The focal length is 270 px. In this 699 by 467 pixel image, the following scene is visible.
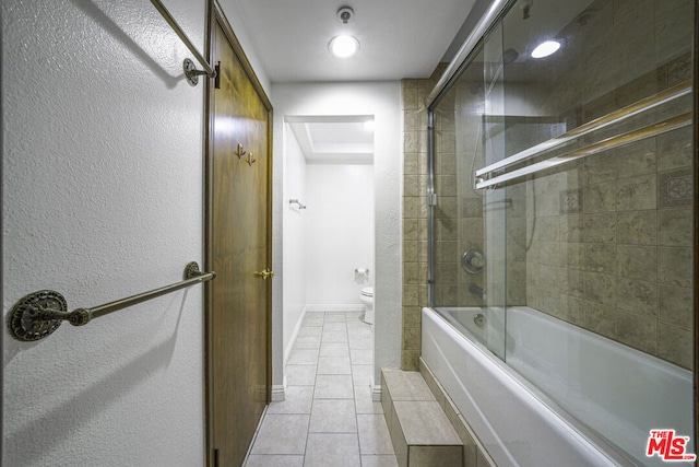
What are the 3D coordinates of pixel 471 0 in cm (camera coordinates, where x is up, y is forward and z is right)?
(111, 129, 58)

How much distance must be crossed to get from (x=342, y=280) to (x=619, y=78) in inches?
129

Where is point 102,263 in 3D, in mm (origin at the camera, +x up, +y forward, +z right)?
(-59, 538, -493)

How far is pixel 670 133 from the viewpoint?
1186 mm

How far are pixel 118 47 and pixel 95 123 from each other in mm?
186

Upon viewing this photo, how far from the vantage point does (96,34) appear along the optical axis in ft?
1.70

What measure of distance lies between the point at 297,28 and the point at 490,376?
190cm

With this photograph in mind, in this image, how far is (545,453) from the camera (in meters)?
0.79

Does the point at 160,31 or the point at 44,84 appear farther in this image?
the point at 160,31

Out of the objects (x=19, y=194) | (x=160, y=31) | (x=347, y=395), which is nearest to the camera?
(x=19, y=194)

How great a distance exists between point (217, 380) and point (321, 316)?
262 centimetres

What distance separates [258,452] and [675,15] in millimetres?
2789

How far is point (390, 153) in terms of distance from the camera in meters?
1.90

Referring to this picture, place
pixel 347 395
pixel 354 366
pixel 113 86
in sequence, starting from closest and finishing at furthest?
pixel 113 86, pixel 347 395, pixel 354 366

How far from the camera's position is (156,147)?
0.70 meters

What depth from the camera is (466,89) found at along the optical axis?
159 cm

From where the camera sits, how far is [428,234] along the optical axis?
6.23 ft

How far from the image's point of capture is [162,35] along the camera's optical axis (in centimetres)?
71

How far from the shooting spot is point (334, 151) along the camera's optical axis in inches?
139

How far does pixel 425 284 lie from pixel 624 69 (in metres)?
1.53

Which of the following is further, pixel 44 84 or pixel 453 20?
pixel 453 20

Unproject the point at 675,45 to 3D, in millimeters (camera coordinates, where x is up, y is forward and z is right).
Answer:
(761, 1095, 1321)

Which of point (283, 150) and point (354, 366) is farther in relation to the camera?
point (354, 366)
